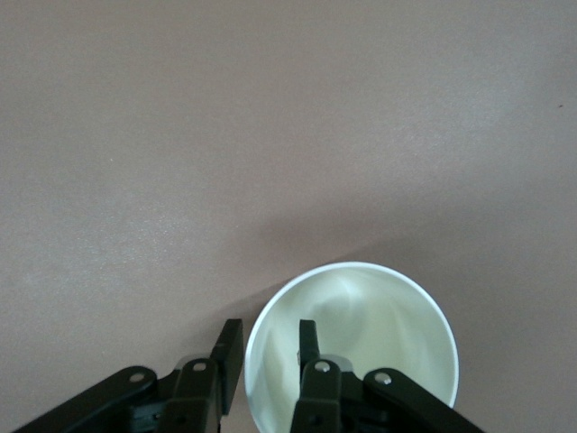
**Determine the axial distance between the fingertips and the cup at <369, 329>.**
It's 2.6 centimetres.

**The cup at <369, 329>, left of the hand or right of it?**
My answer: right.

